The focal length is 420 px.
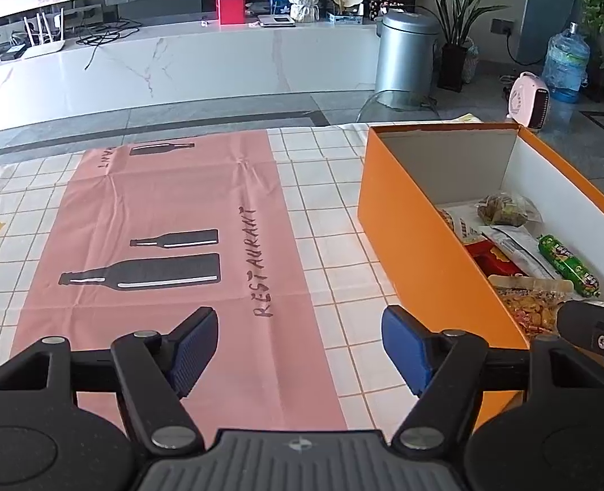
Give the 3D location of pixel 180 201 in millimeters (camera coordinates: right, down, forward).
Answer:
(-151, -53, 510)

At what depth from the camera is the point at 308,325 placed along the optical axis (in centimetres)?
37.9

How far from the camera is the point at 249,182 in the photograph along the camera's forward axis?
543mm

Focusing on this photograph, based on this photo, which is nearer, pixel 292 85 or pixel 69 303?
pixel 69 303

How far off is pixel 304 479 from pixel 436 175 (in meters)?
0.48

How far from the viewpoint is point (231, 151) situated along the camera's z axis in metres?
0.60

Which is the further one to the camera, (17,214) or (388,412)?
(17,214)

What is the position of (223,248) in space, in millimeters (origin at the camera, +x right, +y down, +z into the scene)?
(-85, 4, 451)

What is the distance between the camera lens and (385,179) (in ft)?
1.31

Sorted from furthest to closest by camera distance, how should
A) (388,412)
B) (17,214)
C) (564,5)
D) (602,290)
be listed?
(564,5)
(17,214)
(602,290)
(388,412)

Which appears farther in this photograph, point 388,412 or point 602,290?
point 602,290

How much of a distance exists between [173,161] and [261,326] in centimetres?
31.6

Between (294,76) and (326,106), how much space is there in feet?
0.71

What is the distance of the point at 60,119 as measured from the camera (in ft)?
5.25

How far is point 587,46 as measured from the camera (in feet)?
6.11

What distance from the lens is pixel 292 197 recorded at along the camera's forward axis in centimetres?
52.4

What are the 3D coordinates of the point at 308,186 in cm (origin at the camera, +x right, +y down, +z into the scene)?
(0.8, -7.7, 54.3)

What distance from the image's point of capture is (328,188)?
1.778 ft

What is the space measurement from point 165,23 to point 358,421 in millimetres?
1919

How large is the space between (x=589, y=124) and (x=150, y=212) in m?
2.33

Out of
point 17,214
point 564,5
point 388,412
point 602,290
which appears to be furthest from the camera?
point 564,5

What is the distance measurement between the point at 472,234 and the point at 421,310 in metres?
0.10

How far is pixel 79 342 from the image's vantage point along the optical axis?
13.59 inches
